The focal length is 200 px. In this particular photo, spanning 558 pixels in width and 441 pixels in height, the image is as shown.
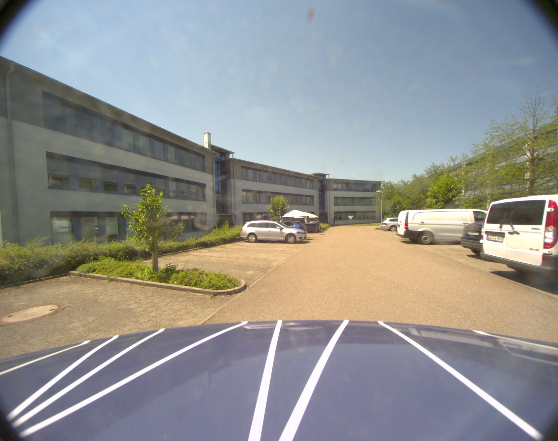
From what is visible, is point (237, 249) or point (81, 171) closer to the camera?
point (237, 249)

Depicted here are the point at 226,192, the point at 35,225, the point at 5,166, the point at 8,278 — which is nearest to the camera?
the point at 8,278

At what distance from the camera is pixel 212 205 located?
2277 cm

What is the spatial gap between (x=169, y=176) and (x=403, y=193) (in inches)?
1250

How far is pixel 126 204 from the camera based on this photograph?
46.4ft

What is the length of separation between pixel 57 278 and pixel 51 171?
9.53m

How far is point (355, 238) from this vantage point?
52.0ft

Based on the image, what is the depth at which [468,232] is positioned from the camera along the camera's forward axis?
274 inches

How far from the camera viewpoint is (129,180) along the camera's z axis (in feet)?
48.0

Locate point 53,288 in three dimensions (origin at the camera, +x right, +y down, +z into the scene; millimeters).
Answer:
(-5603, 1610, 4842)

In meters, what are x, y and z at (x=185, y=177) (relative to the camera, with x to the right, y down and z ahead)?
(-9.22, -4.44, 19.14)

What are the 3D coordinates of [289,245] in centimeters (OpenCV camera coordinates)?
(58, 144, 1250)

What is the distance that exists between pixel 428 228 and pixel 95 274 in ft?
45.1

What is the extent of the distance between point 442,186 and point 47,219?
22532 millimetres

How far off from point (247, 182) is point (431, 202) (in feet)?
69.0

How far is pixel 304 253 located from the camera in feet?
31.7

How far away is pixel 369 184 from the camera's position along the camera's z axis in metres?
46.0

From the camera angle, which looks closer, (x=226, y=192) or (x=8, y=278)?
(x=8, y=278)

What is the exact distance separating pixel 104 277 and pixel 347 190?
44093 mm

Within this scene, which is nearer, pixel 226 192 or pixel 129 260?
pixel 129 260

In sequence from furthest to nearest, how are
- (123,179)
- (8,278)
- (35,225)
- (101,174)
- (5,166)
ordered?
(123,179)
(101,174)
(35,225)
(5,166)
(8,278)

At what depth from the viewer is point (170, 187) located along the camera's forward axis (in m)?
17.9

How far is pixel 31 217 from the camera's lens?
9983 mm
